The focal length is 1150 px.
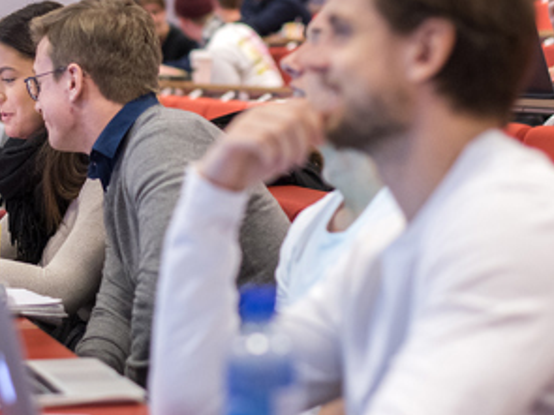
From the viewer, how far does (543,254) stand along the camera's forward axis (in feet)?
3.40

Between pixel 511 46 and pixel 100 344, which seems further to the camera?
pixel 100 344

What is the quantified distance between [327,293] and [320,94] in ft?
0.85

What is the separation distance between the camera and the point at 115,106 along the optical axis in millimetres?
2375

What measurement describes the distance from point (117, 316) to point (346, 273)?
1063 millimetres

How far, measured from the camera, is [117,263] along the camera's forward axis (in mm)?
2328

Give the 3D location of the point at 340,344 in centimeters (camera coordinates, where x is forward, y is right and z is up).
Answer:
(135, 7, -16)

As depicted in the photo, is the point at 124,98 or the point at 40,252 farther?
the point at 40,252

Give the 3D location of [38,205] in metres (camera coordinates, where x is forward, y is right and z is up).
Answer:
(2.80, -0.59, 0.00)

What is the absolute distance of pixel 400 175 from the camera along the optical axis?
1.18 meters

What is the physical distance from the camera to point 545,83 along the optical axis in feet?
12.4

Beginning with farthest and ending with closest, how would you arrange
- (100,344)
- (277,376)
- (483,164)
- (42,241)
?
(42,241) > (100,344) > (483,164) > (277,376)

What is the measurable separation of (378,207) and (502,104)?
45 cm

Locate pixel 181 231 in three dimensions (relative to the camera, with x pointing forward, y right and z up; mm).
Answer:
(1242, -104, -26)

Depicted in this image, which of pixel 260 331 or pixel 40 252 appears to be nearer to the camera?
pixel 260 331

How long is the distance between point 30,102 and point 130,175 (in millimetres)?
854

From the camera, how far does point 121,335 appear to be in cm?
226

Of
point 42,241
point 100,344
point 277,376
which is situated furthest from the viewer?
point 42,241

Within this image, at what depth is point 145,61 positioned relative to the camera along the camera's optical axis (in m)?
2.41

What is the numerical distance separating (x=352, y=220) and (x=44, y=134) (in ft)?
4.37

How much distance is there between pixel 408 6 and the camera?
112cm

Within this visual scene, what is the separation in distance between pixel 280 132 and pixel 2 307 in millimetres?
341

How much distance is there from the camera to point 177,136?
2.21m
